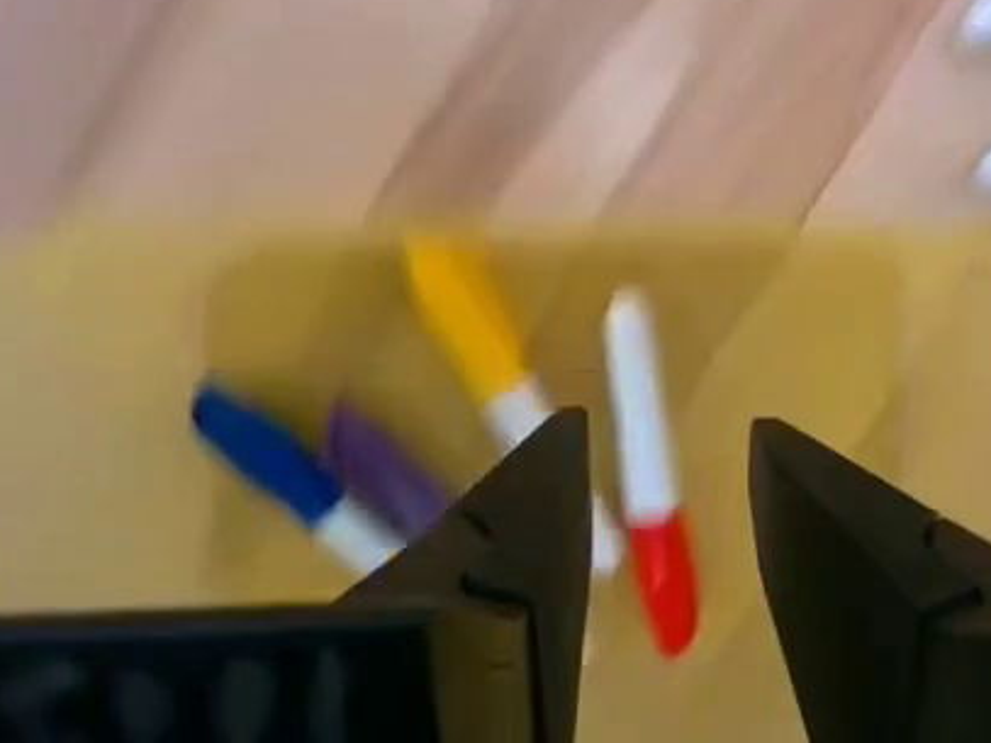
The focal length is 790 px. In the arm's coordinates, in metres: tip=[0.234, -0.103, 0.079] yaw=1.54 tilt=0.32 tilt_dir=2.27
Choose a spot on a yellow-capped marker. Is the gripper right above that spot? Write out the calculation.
Yellow-capped marker: pixel (463, 313)
Where the gripper would land: (575, 349)
Error right in the image ≈ -0.025 m
Error up in the image ≈ 0.010 m
Image right, in the arm's axes = (cos(yaw), sin(yaw)) = (cos(1.54), sin(1.54)) = (0.031, 1.000)
Image up, in the arm's axes = (-sin(yaw), cos(yaw)) = (-1.000, 0.031)
Move = error right * image right + error up * image up = -0.025 * (0.031, 1.000) + 0.010 * (-1.000, 0.031) = (-0.011, -0.025) m
Goal = tip + move = (0.234, -0.103) + (-0.011, -0.025) = (0.223, -0.128) m
Distance to move = sqrt((-0.011)^2 + (-0.025)^2) = 0.027 m
Lined up (within 0.02 m)? 0.027 >= 0.02, so no
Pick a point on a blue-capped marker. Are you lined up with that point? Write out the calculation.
Blue-capped marker: pixel (256, 447)
Where the gripper would land: (575, 349)
Error right in the image ≈ -0.070 m
Error up in the image ≈ -0.017 m
Image right, in the arm's axes = (cos(yaw), sin(yaw)) = (cos(1.54), sin(1.54)) = (0.031, 1.000)
Image up, in the arm's axes = (-sin(yaw), cos(yaw)) = (-1.000, 0.031)
Move = error right * image right + error up * image up = -0.070 * (0.031, 1.000) + (-0.017) * (-1.000, 0.031) = (0.015, -0.071) m
Goal = tip + move = (0.234, -0.103) + (0.015, -0.071) = (0.249, -0.174) m
Distance to move = sqrt(0.015^2 + (-0.071)^2) = 0.073 m
Lined up (within 0.02 m)? 0.073 >= 0.02, so no
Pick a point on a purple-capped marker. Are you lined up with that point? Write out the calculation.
Purple-capped marker: pixel (393, 485)
Where the gripper would land: (575, 349)
Error right in the image ≈ -0.042 m
Error up in the image ≈ -0.029 m
Image right, in the arm's axes = (cos(yaw), sin(yaw)) = (cos(1.54), sin(1.54)) = (0.031, 1.000)
Image up, in the arm's axes = (-sin(yaw), cos(yaw)) = (-1.000, 0.031)
Move = error right * image right + error up * image up = -0.042 * (0.031, 1.000) + (-0.029) * (-1.000, 0.031) = (0.028, -0.043) m
Goal = tip + move = (0.234, -0.103) + (0.028, -0.043) = (0.262, -0.146) m
Distance to move = sqrt(0.028^2 + (-0.043)^2) = 0.051 m
Lined up (within 0.02 m)? 0.051 >= 0.02, so no
